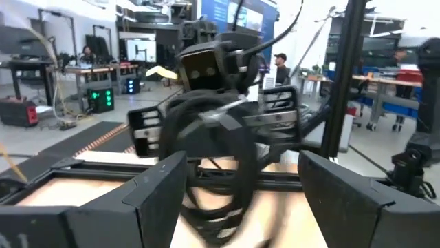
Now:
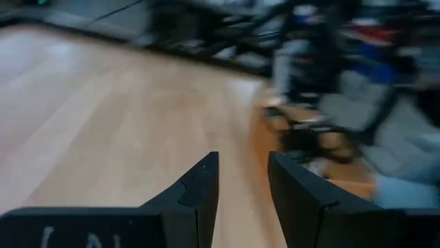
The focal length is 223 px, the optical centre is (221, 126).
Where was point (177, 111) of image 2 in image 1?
out of view
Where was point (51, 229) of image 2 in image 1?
on the gripper
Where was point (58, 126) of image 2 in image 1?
out of view
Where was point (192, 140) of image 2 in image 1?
out of view
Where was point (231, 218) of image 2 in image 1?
out of view
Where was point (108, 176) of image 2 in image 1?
out of view
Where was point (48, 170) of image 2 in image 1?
out of view
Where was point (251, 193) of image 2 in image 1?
out of view
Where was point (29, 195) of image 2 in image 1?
out of view
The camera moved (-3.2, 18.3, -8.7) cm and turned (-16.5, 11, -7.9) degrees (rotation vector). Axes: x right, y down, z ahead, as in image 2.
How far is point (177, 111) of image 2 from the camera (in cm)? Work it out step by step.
In image 1: out of view, so can't triangulate
Depth by eye ≈ 41.2 cm
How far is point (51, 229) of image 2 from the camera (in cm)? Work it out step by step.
In image 1: it moves with the camera, so can't triangulate
Depth by eye ≈ 3.5 cm
